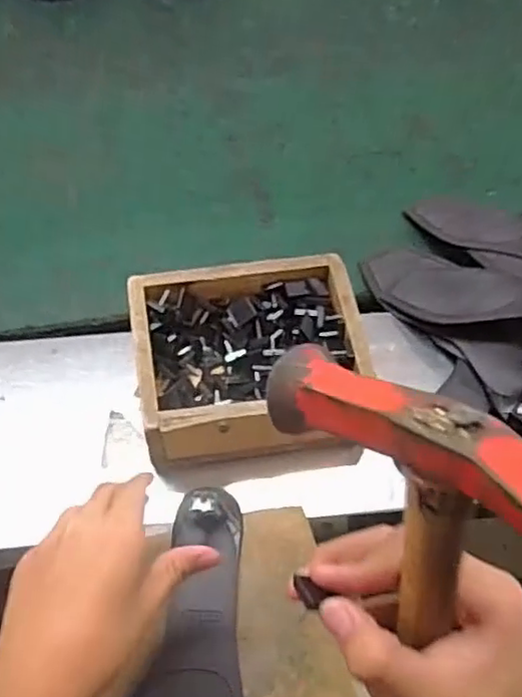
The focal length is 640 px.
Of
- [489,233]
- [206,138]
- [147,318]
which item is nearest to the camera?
[147,318]

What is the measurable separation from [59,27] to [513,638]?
34.51 inches

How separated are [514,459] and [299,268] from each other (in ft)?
1.285

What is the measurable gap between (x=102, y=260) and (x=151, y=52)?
0.312 metres

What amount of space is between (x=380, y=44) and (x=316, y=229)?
0.930 ft

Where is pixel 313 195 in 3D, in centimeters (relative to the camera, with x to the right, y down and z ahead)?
(5.3, -14.1, 72.6)

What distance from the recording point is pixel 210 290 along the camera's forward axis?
22.13 inches

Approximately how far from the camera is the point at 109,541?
0.313 meters

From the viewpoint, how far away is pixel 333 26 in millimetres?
879

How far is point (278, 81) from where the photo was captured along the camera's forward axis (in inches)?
32.32

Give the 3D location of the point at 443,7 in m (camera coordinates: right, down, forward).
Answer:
(0.215, -0.377, 0.902)

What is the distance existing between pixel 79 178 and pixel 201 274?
0.847 ft

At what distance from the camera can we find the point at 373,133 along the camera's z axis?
0.775 meters

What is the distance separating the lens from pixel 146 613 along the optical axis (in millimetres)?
315

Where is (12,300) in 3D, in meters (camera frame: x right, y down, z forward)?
(-0.240, -0.035, 0.646)

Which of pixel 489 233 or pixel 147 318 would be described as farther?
pixel 489 233

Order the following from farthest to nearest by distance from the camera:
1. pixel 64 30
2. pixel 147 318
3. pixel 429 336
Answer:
pixel 64 30
pixel 429 336
pixel 147 318

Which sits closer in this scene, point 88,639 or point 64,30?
point 88,639

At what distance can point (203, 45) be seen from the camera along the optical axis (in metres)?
0.874

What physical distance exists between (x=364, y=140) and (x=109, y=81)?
0.302 meters

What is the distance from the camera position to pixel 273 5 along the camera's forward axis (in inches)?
35.63

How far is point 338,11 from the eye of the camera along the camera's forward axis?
2.925 feet
